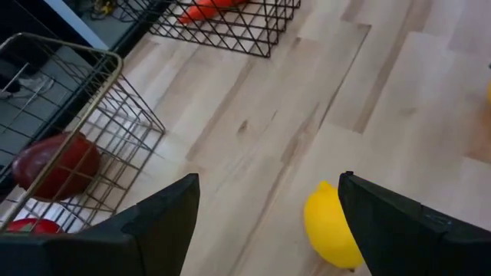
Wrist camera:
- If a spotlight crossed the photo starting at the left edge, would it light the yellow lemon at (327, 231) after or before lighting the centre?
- after
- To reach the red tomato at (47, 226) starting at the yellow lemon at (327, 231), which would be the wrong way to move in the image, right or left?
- right
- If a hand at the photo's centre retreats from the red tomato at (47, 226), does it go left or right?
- right
